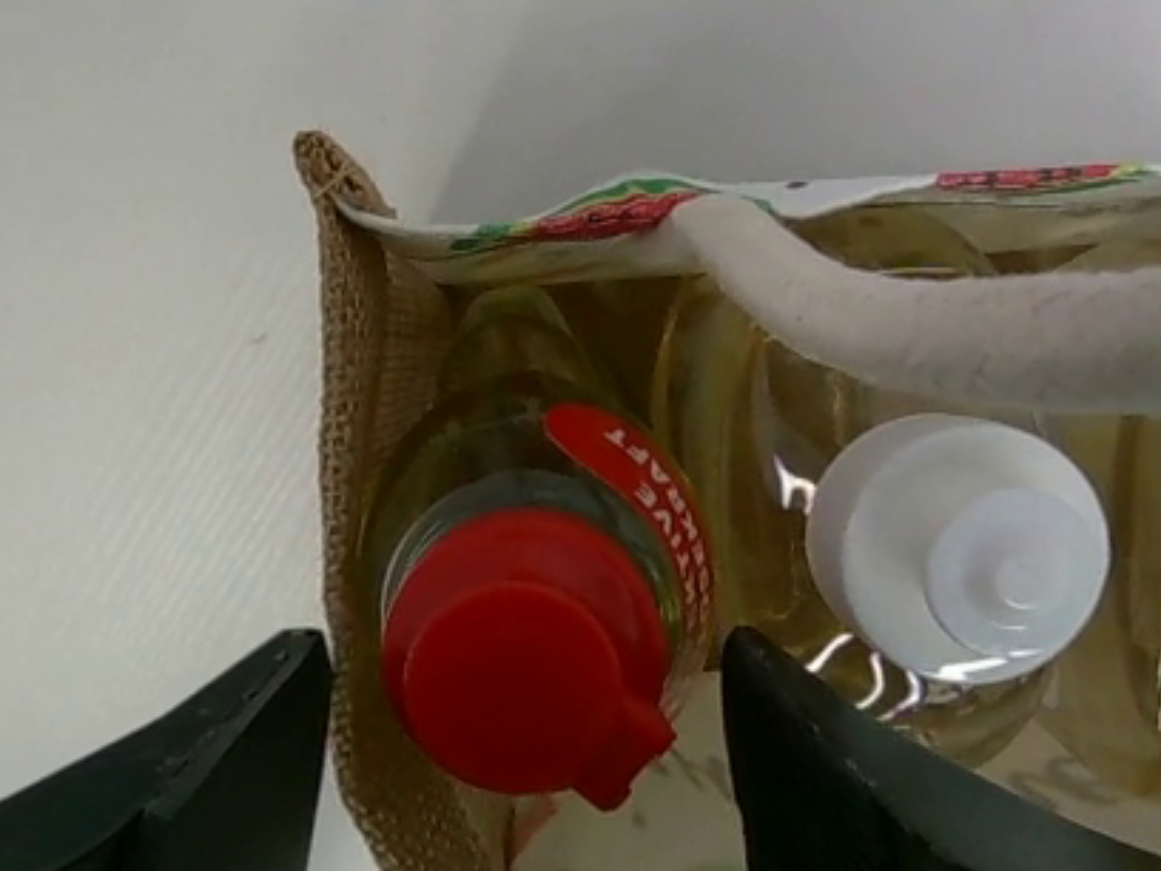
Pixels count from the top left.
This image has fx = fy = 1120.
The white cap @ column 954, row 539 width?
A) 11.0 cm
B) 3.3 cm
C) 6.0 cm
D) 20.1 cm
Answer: B)
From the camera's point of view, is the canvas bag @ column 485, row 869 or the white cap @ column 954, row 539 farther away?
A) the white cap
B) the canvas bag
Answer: B)
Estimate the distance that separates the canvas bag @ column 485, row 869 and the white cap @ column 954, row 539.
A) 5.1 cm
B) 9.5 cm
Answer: B)
